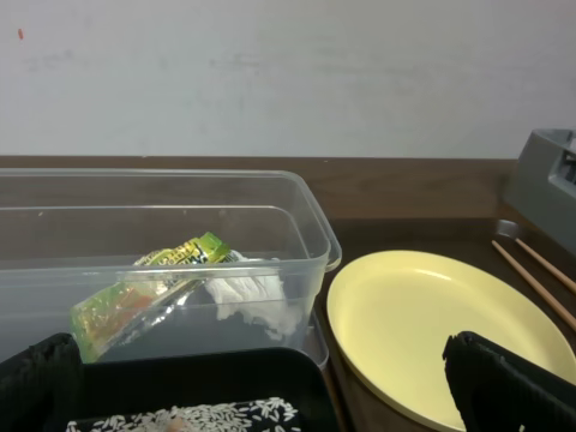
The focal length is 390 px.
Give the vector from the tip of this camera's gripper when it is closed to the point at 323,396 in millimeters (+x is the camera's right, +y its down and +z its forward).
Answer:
(29, 77, 145)

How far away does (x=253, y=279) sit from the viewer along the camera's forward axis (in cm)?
23.7

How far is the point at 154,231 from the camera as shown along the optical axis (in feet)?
1.130

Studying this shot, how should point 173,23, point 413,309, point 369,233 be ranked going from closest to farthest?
point 413,309
point 369,233
point 173,23

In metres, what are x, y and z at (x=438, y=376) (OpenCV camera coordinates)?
(0.110, 0.118, 0.293)

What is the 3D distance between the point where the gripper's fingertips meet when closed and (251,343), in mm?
190

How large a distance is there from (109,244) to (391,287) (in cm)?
26.3

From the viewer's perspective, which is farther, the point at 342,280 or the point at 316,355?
the point at 342,280

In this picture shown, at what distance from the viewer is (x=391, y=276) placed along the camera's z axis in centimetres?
38.2

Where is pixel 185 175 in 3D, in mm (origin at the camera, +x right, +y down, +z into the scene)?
(-86, -34, 323)

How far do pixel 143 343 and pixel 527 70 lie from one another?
69.4 centimetres

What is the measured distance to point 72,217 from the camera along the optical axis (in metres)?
0.322

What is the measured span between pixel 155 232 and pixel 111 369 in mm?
141

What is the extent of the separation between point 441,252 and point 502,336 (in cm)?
11.9

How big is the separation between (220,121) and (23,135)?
0.285 metres

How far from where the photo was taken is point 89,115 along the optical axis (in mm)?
542

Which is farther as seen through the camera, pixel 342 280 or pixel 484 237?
pixel 484 237

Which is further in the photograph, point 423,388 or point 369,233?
point 369,233

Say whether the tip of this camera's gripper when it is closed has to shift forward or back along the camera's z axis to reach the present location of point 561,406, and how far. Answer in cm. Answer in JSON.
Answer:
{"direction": "back", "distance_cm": 3.2}

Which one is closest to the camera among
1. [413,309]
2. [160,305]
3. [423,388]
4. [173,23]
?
[160,305]

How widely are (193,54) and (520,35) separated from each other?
1.615 feet

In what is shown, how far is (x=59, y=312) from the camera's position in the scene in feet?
0.728

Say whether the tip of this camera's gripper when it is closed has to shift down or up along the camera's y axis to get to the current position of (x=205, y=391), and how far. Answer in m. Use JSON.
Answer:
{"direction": "down", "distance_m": 0.081}

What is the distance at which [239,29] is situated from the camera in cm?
52.6

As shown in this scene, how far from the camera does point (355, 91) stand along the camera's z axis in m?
0.603

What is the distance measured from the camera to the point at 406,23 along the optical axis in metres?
0.568

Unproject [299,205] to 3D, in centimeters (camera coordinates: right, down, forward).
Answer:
(0.9, -0.8, 31.5)
